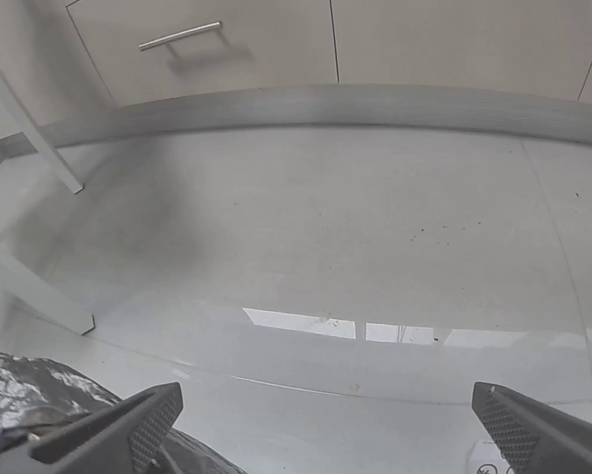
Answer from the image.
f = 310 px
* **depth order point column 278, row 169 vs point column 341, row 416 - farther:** point column 278, row 169
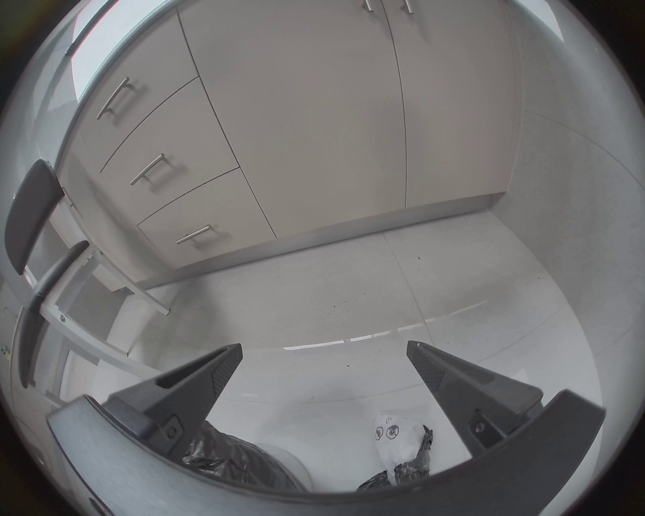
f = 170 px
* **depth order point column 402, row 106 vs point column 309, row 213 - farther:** point column 309, row 213
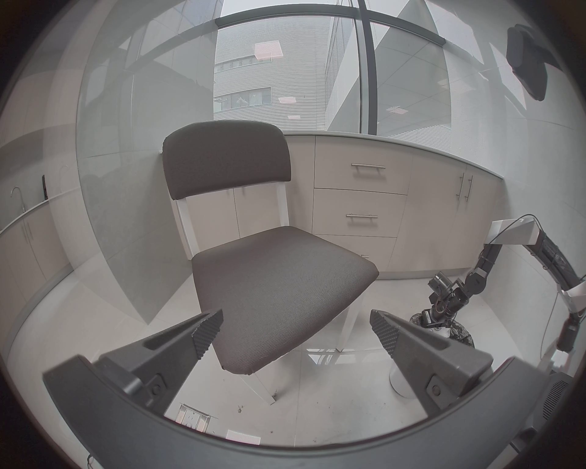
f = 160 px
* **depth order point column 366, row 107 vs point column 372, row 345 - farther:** point column 366, row 107
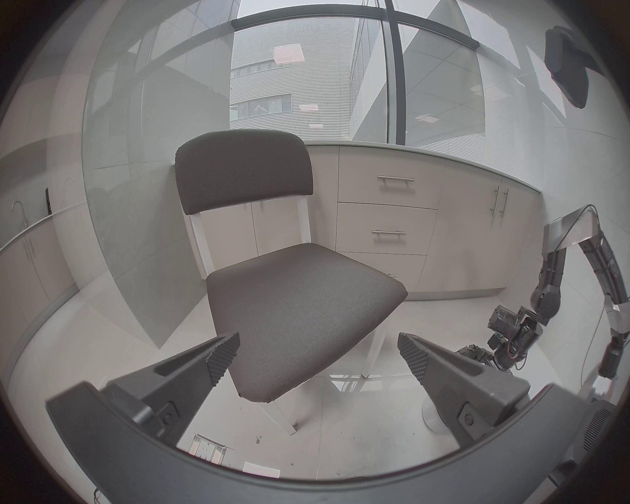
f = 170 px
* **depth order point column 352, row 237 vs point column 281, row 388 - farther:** point column 352, row 237
